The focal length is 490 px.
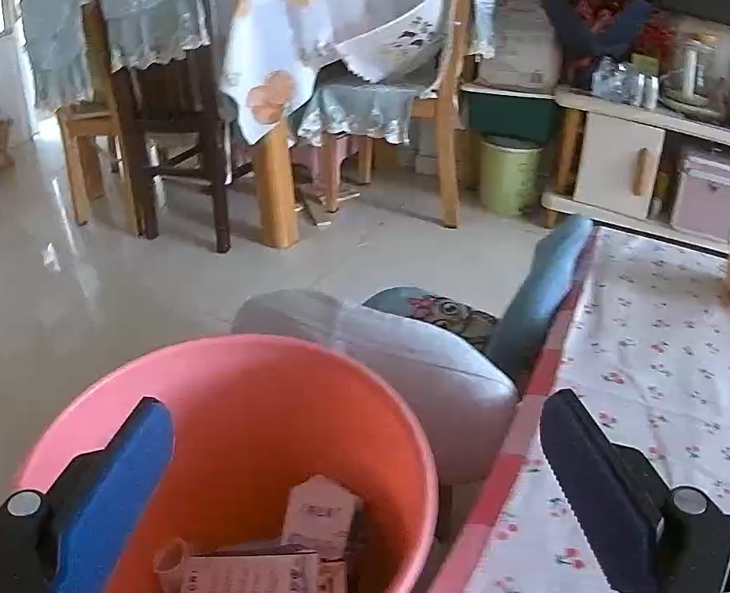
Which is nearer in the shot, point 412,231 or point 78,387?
point 78,387

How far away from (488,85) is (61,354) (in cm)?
147.3

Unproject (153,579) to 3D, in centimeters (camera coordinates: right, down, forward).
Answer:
(-15.5, 21.5, 29.7)

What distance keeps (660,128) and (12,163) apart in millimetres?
3414

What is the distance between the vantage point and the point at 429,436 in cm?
34.4

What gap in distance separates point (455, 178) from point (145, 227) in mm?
1010

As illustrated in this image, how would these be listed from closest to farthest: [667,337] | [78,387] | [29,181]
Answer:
[667,337] → [78,387] → [29,181]

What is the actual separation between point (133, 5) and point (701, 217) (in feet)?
5.470

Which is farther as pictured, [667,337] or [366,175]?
[366,175]

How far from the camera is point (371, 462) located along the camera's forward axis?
0.287 metres

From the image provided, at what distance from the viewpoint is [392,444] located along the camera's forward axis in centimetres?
25.4

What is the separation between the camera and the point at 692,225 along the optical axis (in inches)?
46.86

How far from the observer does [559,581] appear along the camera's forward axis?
20.4 cm

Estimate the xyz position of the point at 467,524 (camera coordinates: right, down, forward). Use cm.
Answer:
(5.6, 12.5, 24.2)

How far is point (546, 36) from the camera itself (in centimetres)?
129.8

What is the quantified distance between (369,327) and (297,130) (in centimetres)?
119.3

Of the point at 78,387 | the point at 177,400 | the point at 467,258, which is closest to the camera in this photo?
the point at 177,400

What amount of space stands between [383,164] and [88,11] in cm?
124.8

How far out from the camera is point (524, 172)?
1478 millimetres

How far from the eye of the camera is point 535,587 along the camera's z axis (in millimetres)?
203

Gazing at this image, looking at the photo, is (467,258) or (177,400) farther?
(467,258)

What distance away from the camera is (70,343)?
108.9 centimetres

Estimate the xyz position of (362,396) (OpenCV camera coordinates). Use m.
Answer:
(-0.001, 0.054, 0.264)
